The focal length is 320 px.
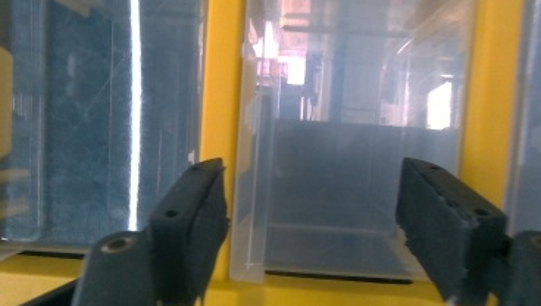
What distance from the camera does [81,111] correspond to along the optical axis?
12.9 cm

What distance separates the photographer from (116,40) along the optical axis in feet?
0.424

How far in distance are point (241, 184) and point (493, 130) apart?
8.6 centimetres

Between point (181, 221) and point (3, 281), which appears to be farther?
point (3, 281)

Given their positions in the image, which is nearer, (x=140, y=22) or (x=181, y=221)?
(x=181, y=221)

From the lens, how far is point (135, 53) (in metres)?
0.129

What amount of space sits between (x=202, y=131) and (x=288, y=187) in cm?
3.9

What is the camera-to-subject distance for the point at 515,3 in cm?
10.4

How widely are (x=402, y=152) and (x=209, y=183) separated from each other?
8.1 cm

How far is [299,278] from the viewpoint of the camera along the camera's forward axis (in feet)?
0.366

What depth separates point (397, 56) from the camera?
0.405 feet

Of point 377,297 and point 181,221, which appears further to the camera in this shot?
point 377,297

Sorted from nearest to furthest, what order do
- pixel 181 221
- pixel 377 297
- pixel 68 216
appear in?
1. pixel 181 221
2. pixel 377 297
3. pixel 68 216

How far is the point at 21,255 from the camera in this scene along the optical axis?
0.122 m

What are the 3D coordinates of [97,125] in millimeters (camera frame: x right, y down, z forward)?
(-69, -11, 129)

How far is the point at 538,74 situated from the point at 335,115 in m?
0.070

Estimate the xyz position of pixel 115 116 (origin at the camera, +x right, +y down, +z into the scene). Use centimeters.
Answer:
(-6.2, -1.4, 12.9)

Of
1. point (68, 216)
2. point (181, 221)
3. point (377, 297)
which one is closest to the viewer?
point (181, 221)

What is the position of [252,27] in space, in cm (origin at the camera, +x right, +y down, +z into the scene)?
(-0.6, -4.4, 11.4)

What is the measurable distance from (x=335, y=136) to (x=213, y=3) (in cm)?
6.5

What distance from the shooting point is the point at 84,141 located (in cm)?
12.9

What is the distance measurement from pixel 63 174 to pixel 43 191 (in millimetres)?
10

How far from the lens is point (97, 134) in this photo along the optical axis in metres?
0.129
